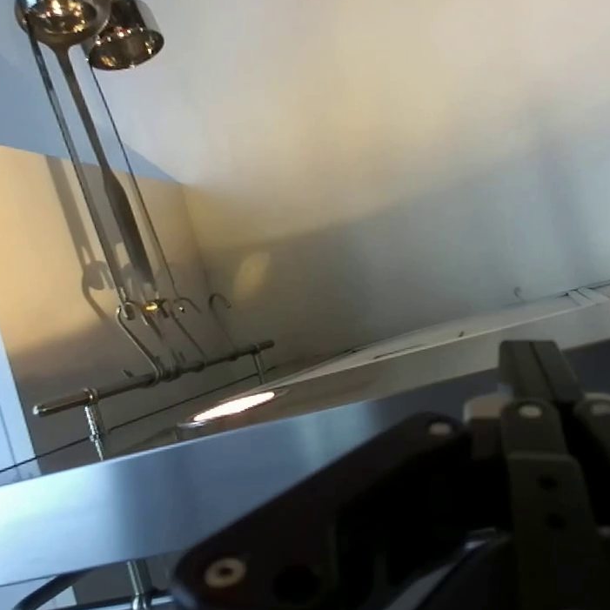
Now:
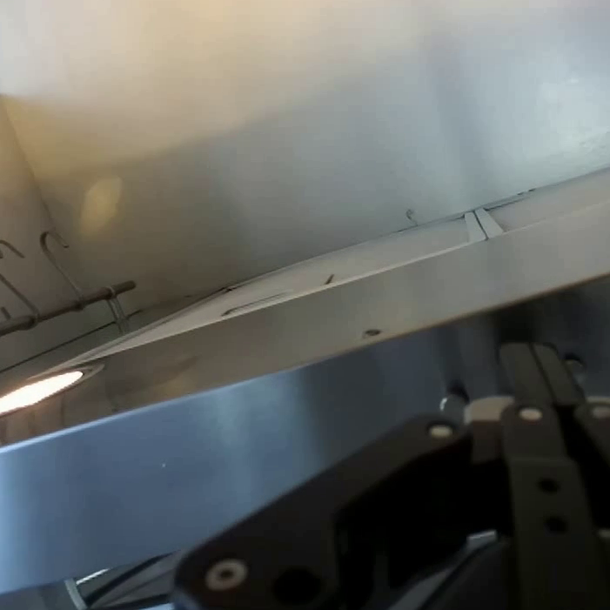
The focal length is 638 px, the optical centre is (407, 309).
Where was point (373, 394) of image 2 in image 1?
hidden
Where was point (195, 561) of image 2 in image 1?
on the gripper
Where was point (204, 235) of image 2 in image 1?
[334, 304]
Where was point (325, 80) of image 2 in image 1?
[447, 175]
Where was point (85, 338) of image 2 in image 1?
[234, 386]
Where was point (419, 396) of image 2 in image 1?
hidden
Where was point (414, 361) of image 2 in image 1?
hidden
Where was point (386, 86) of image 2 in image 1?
[500, 181]
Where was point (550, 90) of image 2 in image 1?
out of view
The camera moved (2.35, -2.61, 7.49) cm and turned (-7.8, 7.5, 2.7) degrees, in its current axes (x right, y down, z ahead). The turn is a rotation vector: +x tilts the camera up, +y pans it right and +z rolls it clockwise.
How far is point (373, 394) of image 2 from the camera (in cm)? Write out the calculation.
Match in image 1: hidden, so can't triangulate
Depth: about 18.8 cm
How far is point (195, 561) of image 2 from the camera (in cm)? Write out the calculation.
Match in image 1: it moves with the camera, so can't triangulate
Depth: about 8.6 cm
